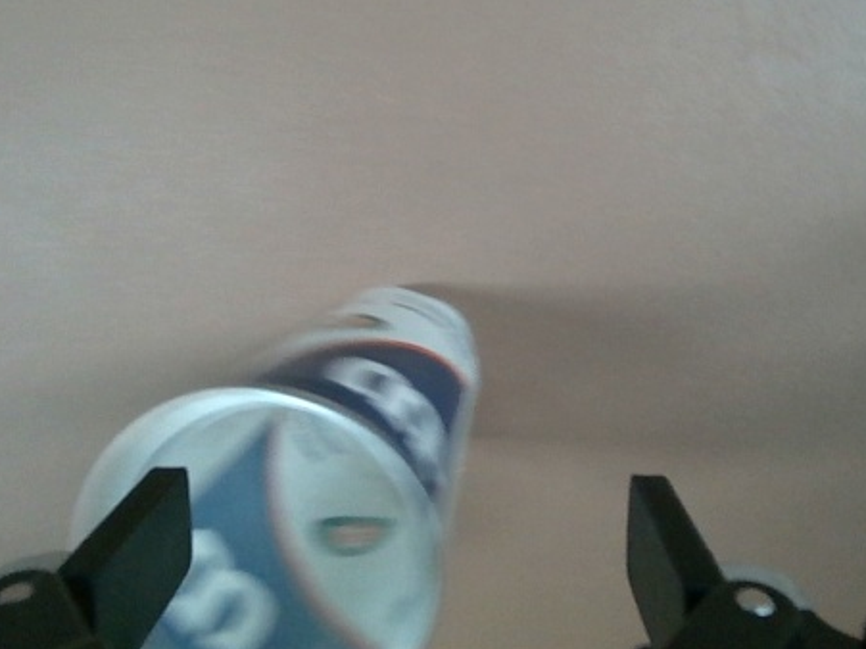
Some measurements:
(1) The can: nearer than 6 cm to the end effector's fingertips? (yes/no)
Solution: Yes.
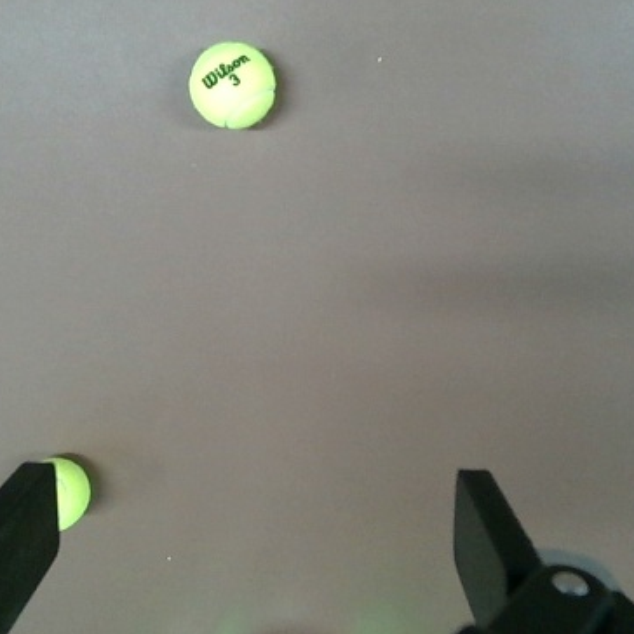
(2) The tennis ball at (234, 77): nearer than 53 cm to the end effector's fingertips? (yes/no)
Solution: Yes.
